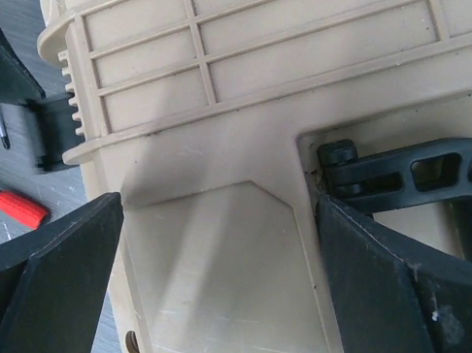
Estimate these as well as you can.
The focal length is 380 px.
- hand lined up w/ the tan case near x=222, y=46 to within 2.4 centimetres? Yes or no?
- no
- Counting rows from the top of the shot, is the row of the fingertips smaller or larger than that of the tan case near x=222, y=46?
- larger
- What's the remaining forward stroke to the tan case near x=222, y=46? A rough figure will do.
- 0.04 metres
